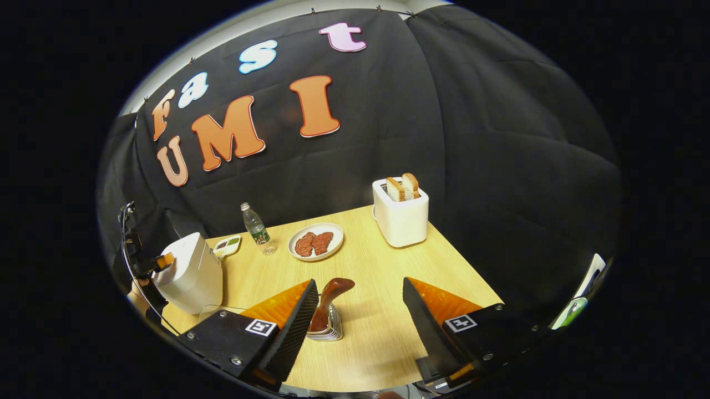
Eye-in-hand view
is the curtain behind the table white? no, it's black
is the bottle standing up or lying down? the bottle is standing upright.
I need the actual distance from the toaster at pixel (401, 217) to the plate at pixel (315, 242), not the on-screen one. Answer in centimetres. Round it. Number only. 31
The toaster at pixel (401, 217) and the plate at pixel (315, 242): which one is nearer to the camera? toaster
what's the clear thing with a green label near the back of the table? a plastic bottle
